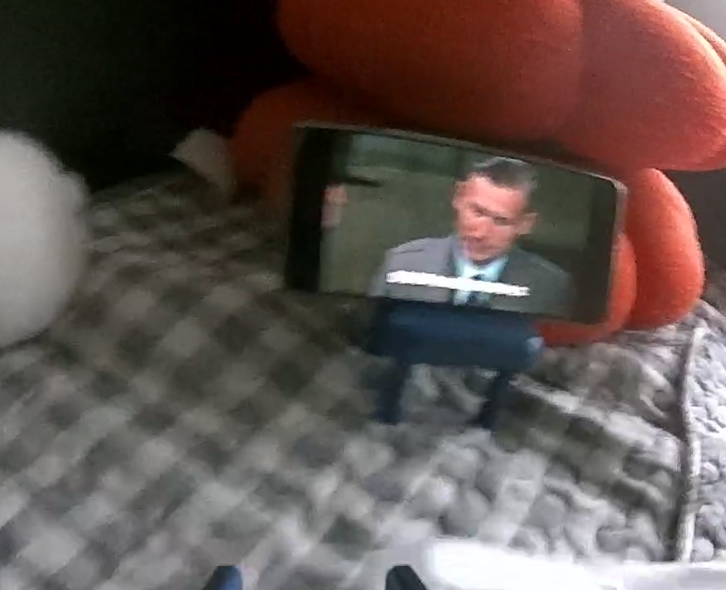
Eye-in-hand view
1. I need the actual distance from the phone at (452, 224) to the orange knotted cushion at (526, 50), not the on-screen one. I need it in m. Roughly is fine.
0.12
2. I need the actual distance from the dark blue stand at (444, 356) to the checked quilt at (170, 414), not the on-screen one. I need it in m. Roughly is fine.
0.13
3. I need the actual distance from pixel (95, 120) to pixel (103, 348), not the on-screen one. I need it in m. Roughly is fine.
0.20
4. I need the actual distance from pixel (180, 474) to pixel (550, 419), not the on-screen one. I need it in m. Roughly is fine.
0.19
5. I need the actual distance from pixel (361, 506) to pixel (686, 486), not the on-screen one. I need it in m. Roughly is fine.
0.17
